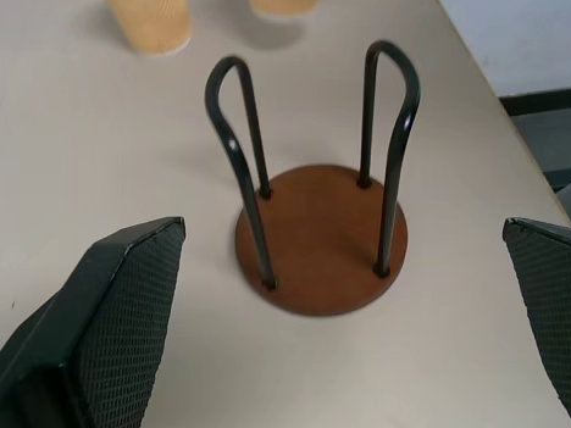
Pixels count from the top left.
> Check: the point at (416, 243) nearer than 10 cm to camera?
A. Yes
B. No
B
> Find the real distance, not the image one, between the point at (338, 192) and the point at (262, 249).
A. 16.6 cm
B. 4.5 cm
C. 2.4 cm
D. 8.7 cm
D
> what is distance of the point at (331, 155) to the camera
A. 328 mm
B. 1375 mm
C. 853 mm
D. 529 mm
A
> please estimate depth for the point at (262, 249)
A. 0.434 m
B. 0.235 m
B
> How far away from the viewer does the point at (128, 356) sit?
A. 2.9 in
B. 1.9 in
A
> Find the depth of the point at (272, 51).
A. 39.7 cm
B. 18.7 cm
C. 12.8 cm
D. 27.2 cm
A
